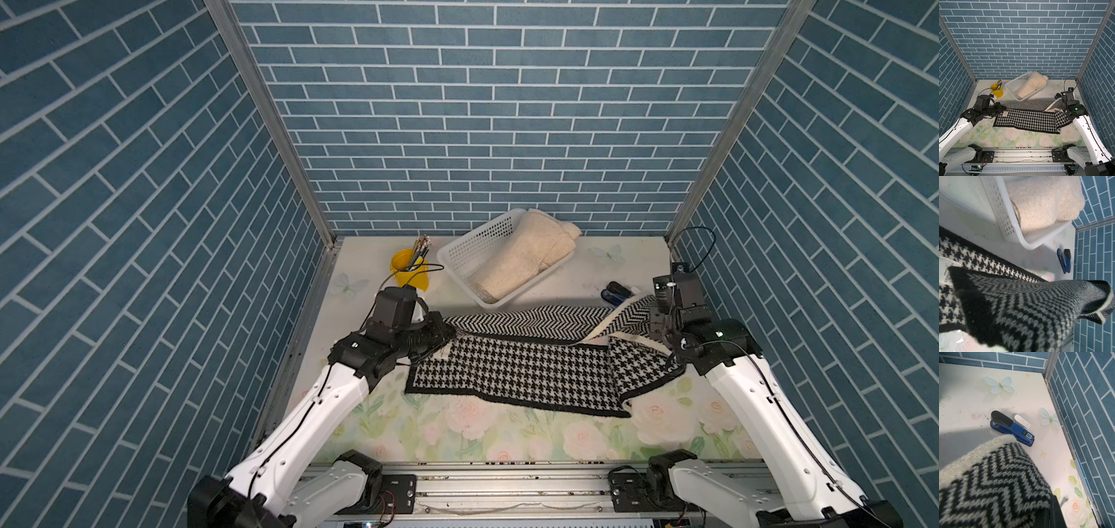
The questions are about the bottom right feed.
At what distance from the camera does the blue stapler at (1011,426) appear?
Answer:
Around 33.2 centimetres
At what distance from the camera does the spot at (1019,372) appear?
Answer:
Around 50.1 centimetres
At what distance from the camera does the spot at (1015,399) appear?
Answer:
Around 43.7 centimetres
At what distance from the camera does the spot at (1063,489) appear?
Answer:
Around 32.9 centimetres
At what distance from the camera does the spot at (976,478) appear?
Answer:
Around 9.9 centimetres
